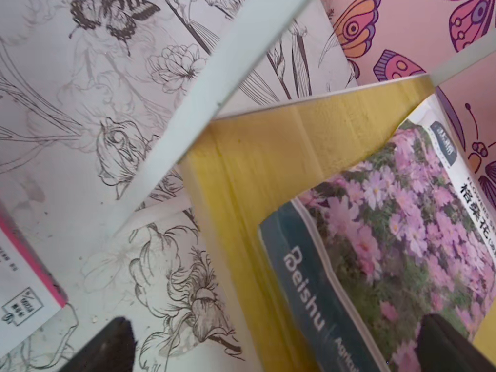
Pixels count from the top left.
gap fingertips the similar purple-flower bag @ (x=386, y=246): 3 inches
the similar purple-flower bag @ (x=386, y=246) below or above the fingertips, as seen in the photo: above
